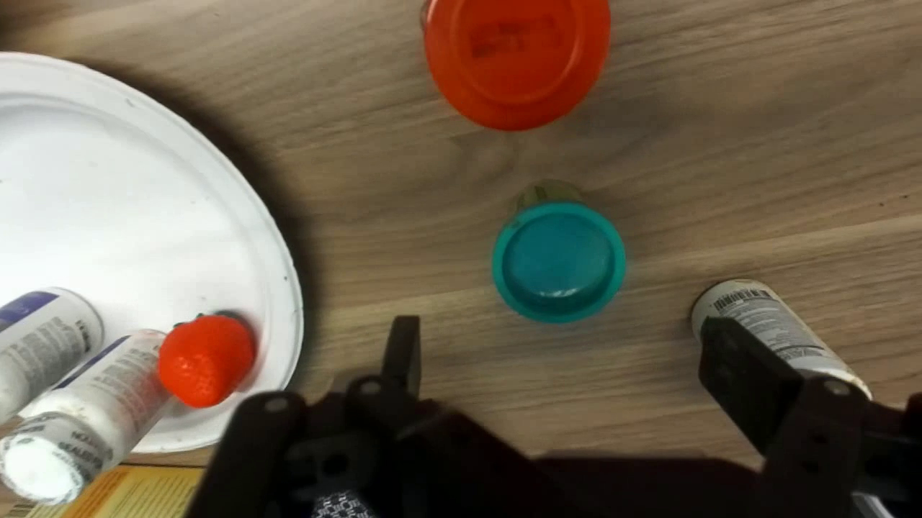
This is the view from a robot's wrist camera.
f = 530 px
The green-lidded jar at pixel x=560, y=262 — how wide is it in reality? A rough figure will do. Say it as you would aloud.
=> two inches
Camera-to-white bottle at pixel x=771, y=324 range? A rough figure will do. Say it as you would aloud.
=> nine inches
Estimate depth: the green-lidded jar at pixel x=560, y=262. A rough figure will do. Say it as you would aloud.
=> eight inches
